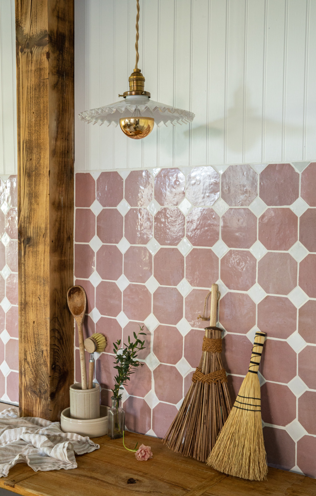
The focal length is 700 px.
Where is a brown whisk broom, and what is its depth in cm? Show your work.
Location: (202, 398)
Edge pixels: (190, 455), (216, 284)
Size in the image = √((216 − 190)² + (455 − 284)²) = 173 px
Physical size ≈ 44.3 cm
Depth = focal length × physical size / size in the image = 700 × 44.3 / 173 = 179.2 cm
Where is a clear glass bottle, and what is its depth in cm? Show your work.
Location: (116, 419)
Edge pixels: (115, 438), (116, 398)
Size in the image = √((116 − 115)² + (438 − 398)²) = 40 px
Physical size ≈ 11.1 cm
Depth = focal length × physical size / size in the image = 700 × 11.1 / 40 = 194.2 cm
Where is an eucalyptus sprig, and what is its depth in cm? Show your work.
Location: (126, 361)
Edge pixels: (115, 398), (139, 325)
Size in the image = √((139 − 115)² + (398 − 325)²) = 77 px
Physical size ≈ 20.9 cm
Depth = focal length × physical size / size in the image = 700 × 20.9 / 77 = 190.0 cm
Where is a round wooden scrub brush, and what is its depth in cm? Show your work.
Location: (91, 349)
Edge pixels: (88, 389), (97, 332)
Size in the image = √((97 − 88)² + (389 − 332)²) = 58 px
Physical size ≈ 16.5 cm
Depth = focal length × physical size / size in the image = 700 × 16.5 / 58 = 199.1 cm
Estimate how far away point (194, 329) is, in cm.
187.8
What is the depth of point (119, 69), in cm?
198.4
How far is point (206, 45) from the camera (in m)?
1.85
